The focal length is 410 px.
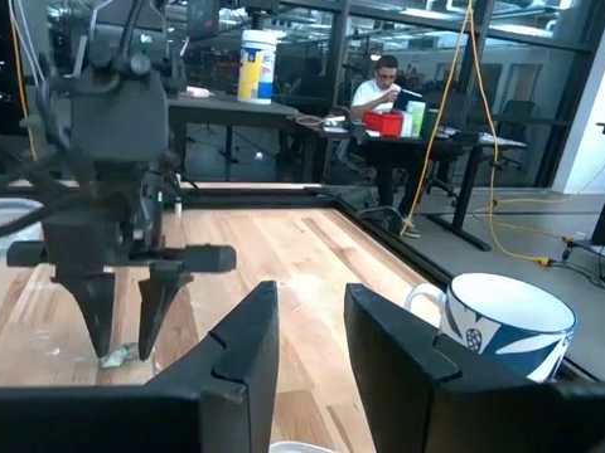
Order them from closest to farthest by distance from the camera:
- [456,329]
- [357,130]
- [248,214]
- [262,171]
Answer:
1. [456,329]
2. [248,214]
3. [357,130]
4. [262,171]

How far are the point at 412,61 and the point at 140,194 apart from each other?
3847 mm

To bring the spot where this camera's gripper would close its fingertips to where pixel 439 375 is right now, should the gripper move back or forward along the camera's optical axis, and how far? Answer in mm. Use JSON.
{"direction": "back", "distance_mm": 48}

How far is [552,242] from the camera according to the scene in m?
3.490

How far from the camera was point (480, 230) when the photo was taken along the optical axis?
3.565m

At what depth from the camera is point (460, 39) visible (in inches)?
147.07

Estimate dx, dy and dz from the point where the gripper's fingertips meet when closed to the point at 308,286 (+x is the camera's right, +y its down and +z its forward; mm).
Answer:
(3, 56, 404)

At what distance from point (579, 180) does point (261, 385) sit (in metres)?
5.303

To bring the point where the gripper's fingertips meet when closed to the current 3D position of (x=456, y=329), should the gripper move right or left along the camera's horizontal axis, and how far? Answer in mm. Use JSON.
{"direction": "right", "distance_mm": 106}

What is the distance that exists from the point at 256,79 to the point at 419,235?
7.601ft

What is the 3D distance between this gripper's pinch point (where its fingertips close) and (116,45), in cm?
23.7

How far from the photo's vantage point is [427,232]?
339.3 cm

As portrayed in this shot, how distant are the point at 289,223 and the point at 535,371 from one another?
1.612 feet

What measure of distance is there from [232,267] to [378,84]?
2.668 meters

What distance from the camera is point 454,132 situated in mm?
2981

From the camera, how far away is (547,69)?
425.3cm

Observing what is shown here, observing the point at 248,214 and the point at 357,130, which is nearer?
the point at 248,214

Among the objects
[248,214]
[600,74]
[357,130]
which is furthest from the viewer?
[600,74]

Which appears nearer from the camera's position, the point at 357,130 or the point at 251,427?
the point at 251,427

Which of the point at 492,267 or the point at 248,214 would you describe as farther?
the point at 492,267

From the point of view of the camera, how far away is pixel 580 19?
13.681ft

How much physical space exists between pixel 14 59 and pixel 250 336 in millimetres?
4146

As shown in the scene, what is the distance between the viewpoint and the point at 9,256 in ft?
1.032

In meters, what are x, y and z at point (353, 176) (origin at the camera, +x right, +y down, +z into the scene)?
(0.370, -0.365, 3.048)

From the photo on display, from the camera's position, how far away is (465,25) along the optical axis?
378.0cm

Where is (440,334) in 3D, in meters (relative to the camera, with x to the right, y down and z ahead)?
(0.025, 0.020, 0.077)

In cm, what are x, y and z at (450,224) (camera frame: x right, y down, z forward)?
(124.4, -1.5, 354.2)
